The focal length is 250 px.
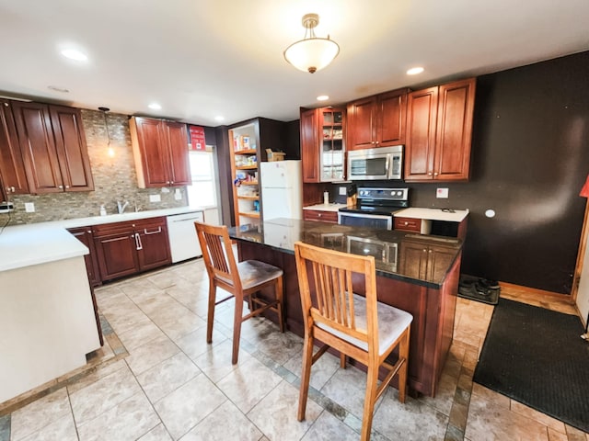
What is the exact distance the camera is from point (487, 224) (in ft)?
9.58

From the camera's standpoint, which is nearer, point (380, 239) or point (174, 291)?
point (380, 239)

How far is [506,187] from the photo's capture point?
277 centimetres

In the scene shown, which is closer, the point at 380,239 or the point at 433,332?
the point at 433,332

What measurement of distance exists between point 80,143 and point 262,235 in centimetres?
305

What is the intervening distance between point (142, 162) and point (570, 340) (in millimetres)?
5140

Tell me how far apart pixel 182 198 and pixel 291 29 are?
3561 mm

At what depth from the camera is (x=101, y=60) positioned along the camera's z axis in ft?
6.86

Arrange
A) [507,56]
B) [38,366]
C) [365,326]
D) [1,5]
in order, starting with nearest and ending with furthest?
[365,326]
[1,5]
[38,366]
[507,56]

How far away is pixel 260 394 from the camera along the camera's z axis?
1.57m

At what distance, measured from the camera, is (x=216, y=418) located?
142cm

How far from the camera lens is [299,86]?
2.91 m

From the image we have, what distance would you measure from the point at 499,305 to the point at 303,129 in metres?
3.29

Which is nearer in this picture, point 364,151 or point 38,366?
point 38,366

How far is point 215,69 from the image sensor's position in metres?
2.36

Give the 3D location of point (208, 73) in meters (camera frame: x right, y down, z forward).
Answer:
(-0.84, -1.45, 2.44)

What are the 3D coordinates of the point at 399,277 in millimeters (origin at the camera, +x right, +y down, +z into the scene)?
(506, 276, 1194)

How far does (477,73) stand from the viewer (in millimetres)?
2643

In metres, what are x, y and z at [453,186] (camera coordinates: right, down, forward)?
(1.97, -0.43, 3.08)

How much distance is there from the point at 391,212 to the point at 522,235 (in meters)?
1.38

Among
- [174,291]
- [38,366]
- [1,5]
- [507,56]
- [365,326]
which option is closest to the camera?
[365,326]

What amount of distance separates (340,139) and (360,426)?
130 inches

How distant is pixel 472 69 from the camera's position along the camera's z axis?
2537mm
